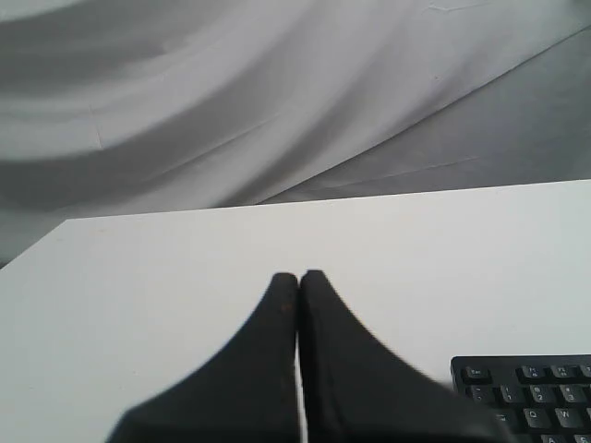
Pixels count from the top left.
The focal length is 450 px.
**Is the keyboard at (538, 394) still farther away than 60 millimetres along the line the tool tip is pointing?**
Yes

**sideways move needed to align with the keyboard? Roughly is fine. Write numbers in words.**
Right by one hundred fifty-three millimetres

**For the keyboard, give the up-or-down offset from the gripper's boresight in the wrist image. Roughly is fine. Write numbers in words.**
Down by one hundred forty-four millimetres

